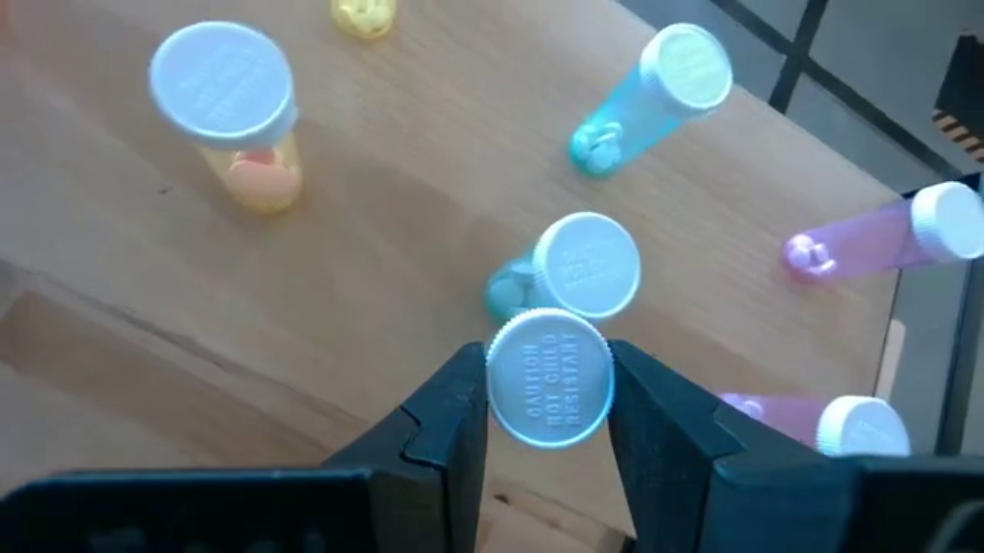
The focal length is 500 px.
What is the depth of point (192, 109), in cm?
9.9
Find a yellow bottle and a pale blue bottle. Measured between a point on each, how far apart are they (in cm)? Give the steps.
Yellow bottle: at (231, 114), depth ~ 10.2 cm
Pale blue bottle: at (549, 378), depth ~ 9.8 cm
Gap in the image plane ~ 8.4 cm
Depth gap = 10.2 - 9.8 = 0.4 cm
Straight-line distance = sqrt(gap in the image plane**2 + depth gap**2) = sqrt(8.4**2 + 0.4**2) = 8.4 cm
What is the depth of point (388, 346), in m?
0.163
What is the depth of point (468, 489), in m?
0.076
